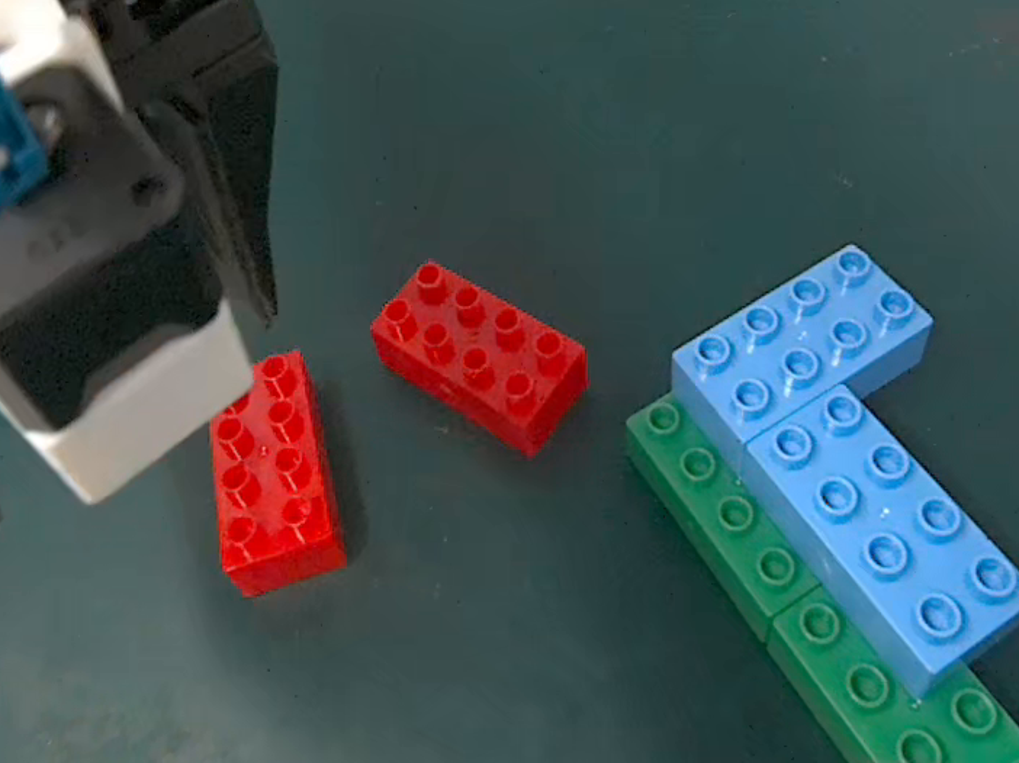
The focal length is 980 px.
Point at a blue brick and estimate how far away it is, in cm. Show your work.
Pixel: (876, 525)
Opposite edges: (822, 579), (939, 487)
Apparent size = sqrt((939 - 822)**2 + (579 - 487)**2) = 149 px
True size ~ 3.5 cm
Depth = focal length * true size / apparent size = 980 * 3.5 / 149 = 23.0 cm
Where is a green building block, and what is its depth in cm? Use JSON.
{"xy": [944, 737], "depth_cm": 23.3}
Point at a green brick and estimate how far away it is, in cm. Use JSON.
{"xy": [730, 531], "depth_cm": 26.3}
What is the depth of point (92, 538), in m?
0.314
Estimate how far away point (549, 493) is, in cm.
30.2
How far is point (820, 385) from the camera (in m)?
0.268
